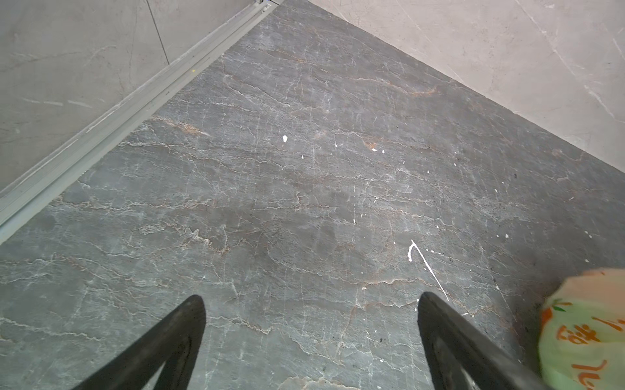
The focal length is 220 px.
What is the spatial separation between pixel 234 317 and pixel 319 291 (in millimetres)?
82

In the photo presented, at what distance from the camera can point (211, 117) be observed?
28.4 centimetres

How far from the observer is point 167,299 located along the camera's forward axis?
0.620ft

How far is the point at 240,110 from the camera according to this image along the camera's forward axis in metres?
0.298

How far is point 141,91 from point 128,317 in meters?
0.269

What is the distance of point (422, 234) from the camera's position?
27.6 centimetres

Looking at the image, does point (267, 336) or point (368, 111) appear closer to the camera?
point (267, 336)

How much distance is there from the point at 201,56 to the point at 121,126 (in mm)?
164

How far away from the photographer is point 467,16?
403 millimetres

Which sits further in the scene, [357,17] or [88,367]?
[357,17]

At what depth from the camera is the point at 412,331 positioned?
223 millimetres

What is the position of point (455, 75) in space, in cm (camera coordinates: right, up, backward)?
(30.7, 22.4, -46.5)

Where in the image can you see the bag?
[585, 337]

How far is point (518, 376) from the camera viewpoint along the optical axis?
53 mm

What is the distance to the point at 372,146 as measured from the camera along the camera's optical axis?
0.322 meters

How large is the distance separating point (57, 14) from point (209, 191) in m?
0.219

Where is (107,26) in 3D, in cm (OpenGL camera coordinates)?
(-24.3, 17.9, -25.9)

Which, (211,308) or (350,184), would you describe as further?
(350,184)
